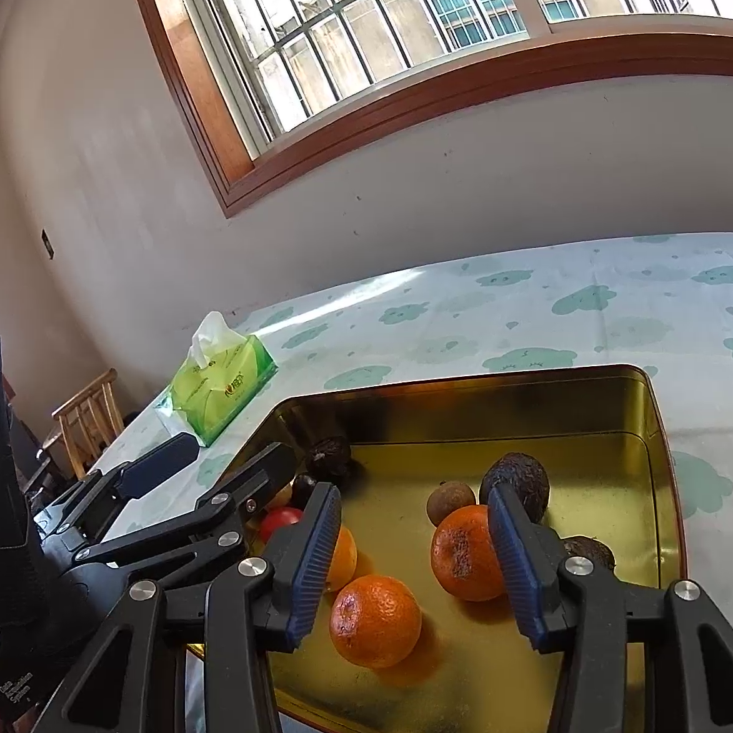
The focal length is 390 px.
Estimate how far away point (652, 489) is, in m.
0.161
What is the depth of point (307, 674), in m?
0.146
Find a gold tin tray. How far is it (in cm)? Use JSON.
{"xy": [468, 703], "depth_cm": 11.7}
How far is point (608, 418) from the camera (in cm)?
18.8
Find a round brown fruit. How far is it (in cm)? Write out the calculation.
Location: (453, 495)
Edges: (427, 511), (469, 487)
Apparent size = sqrt((469 - 427)^2 + (511 - 487)^2) = 48 px
Actual size ≈ 2.4 cm
Distance from the camera = focal length * actual size / apparent size = 390 * 2.4 / 48 = 19.5 cm
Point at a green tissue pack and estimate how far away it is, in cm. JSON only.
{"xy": [225, 368], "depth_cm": 38.2}
